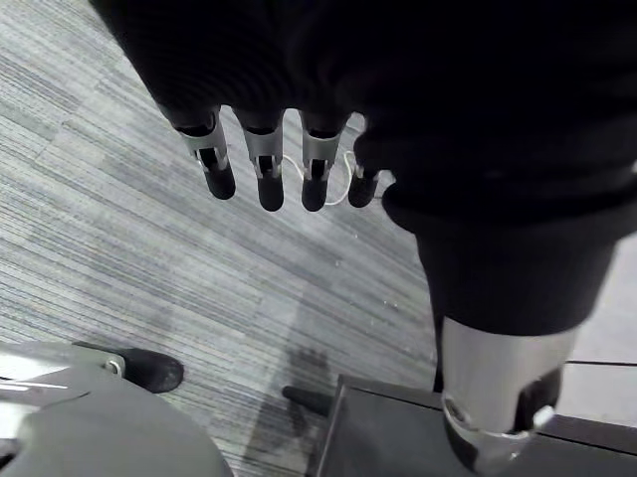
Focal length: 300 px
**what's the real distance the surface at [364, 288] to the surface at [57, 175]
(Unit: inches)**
My estimate is 25.3 in.

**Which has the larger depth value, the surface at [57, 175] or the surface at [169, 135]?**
The surface at [169, 135] is the more distant one.

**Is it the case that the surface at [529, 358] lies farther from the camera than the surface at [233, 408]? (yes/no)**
no

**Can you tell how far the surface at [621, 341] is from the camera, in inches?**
Around 22.2 in.

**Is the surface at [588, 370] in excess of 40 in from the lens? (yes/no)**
no

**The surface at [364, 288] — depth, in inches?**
It's about 29.5 in away.

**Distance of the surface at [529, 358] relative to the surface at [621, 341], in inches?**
Around 28.5 in.

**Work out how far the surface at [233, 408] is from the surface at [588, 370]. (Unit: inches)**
Approximately 27.1 in.

